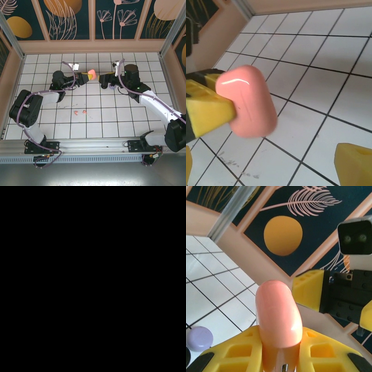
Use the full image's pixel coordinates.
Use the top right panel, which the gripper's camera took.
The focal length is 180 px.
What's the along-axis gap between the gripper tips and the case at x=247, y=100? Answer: Roughly 4.9 cm.
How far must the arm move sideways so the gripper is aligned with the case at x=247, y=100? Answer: Left 1.1 cm.
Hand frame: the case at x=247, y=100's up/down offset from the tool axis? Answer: Up 0.2 cm.
